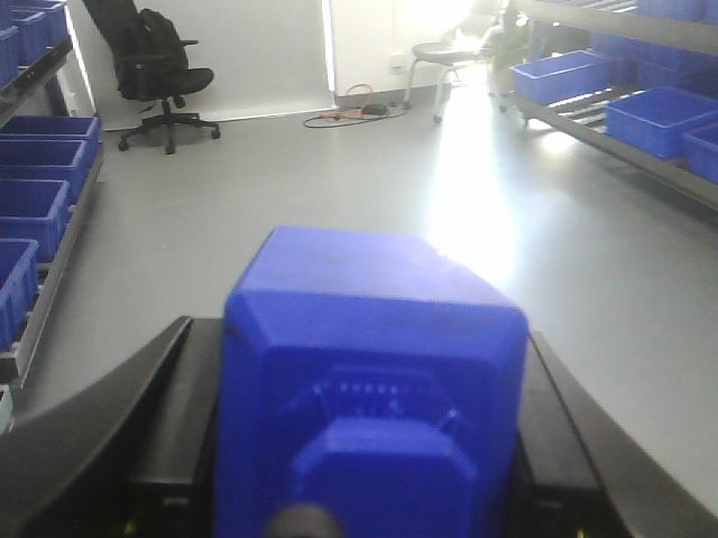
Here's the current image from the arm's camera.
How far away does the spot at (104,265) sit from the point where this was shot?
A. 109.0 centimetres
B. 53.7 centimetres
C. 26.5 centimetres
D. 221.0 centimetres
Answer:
D
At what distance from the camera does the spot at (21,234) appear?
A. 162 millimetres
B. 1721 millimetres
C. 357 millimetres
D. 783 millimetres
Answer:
B
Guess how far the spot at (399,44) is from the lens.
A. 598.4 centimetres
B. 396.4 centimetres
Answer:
B
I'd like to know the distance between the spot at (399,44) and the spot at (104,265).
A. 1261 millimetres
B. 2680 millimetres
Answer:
B
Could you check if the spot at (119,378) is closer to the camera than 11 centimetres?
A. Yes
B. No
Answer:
A
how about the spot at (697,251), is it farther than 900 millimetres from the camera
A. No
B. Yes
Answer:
B
